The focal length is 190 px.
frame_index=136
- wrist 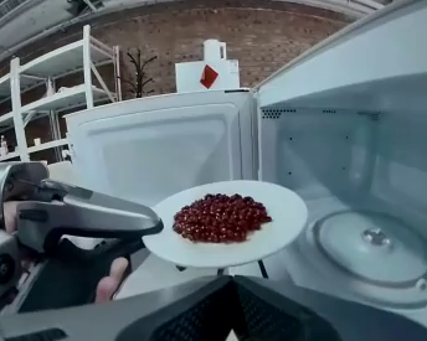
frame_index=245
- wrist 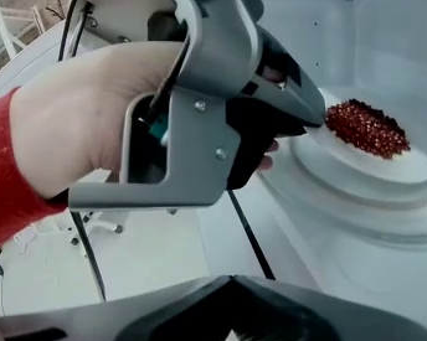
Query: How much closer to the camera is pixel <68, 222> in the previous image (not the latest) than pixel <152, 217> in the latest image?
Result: 1122 mm.
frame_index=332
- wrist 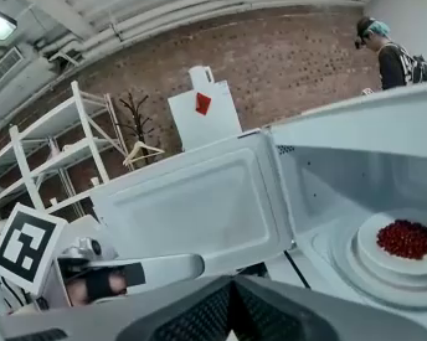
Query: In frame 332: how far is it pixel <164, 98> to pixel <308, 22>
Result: Around 1879 mm.
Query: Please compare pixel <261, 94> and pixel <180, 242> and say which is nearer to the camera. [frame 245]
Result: Pixel <261, 94>.
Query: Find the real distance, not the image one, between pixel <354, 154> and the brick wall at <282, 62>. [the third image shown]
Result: Around 1952 mm.
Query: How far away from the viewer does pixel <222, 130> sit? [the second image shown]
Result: Around 104 mm.
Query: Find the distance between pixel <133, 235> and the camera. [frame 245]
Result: Around 1144 mm.
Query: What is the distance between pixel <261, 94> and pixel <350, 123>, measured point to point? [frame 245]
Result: Around 104 mm.
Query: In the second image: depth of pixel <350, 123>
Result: Around 151 mm.
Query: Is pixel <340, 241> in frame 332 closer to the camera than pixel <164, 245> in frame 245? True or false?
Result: True.
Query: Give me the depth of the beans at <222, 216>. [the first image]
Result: Around 147 mm.
